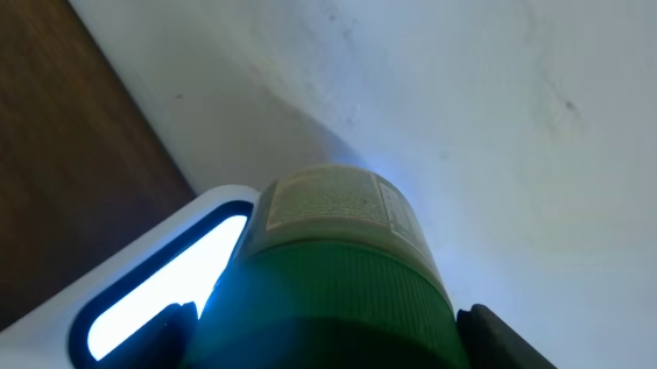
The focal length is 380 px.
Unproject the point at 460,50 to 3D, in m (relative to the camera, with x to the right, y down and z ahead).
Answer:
(0.047, -0.047, 0.135)

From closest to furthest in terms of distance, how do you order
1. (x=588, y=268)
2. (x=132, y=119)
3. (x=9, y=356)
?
1. (x=9, y=356)
2. (x=588, y=268)
3. (x=132, y=119)

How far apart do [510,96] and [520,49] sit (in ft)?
0.051

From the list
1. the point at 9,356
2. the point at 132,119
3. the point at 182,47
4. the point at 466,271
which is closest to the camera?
the point at 9,356

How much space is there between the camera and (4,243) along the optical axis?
0.551 ft

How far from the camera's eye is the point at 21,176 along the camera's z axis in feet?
0.594

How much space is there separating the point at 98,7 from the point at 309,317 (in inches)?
9.48

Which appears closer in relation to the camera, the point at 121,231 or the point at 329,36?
the point at 329,36

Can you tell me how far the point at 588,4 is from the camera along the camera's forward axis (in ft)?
0.369

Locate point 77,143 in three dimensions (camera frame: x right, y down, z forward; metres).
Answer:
(-0.139, -0.023, 0.205)

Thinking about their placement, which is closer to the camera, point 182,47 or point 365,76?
point 365,76

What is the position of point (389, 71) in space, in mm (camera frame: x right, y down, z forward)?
(24, -45, 151)

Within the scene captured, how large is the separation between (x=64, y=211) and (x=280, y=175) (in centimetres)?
11.2

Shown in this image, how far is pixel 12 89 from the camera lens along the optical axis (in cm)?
19.1

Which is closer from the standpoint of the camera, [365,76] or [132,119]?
[365,76]

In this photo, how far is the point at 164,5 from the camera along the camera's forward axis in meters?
0.195

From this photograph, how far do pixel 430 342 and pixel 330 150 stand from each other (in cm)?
12.3

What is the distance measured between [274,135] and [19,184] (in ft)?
0.416

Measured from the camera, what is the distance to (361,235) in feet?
0.289

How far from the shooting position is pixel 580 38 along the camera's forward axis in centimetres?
11.7

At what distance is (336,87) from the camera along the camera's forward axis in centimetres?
16.6

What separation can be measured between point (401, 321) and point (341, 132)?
11.6 cm

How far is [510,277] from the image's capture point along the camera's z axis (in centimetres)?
16.3
